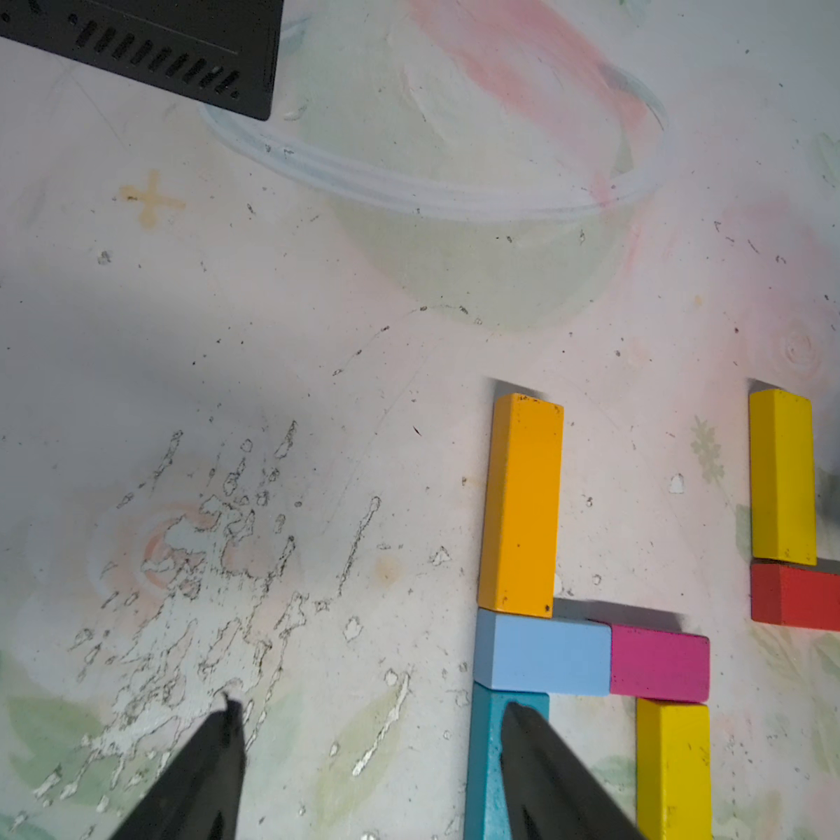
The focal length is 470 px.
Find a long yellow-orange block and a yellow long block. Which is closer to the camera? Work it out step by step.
Long yellow-orange block: pixel (780, 412), depth ≈ 26.4 cm
Yellow long block: pixel (523, 444), depth ≈ 20.8 cm
Compare the depths: 20.8 < 26.4
Answer: yellow long block
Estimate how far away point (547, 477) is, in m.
0.209
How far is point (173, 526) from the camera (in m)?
0.176
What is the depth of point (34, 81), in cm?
18.0
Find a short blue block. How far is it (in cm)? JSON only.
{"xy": [533, 654], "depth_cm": 19.7}
